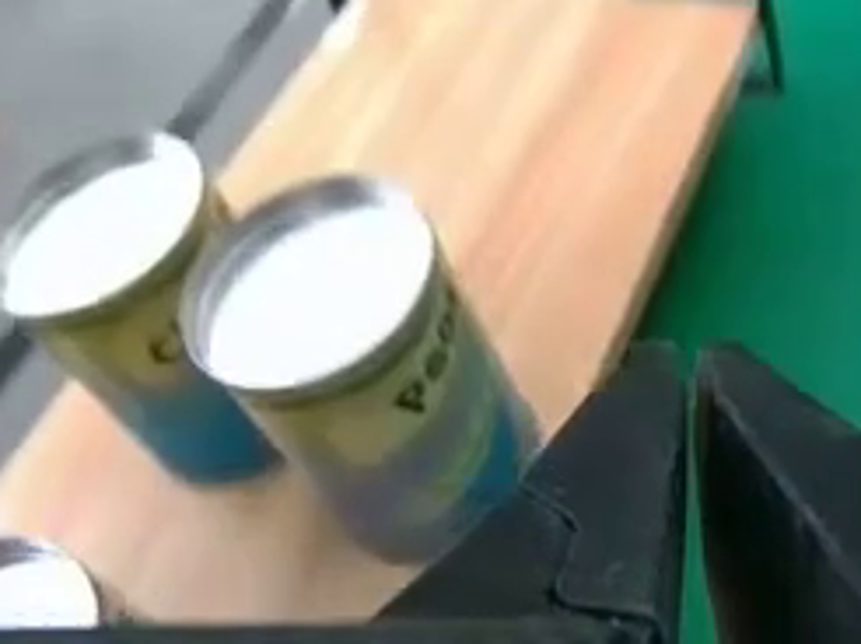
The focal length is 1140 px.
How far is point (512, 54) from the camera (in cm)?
48.0
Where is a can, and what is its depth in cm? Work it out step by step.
Position in the image: (337, 337)
Edge pixels: (277, 440), (453, 286)
Size in pixels = sqrt((453 - 277)**2 + (440 - 286)**2) = 234 px
Physical size ~ 5.7 cm
Depth = focal length * physical size / size in pixels = 1140 * 5.7 / 234 = 27.8 cm
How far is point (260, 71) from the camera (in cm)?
208.9
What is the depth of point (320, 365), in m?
0.267
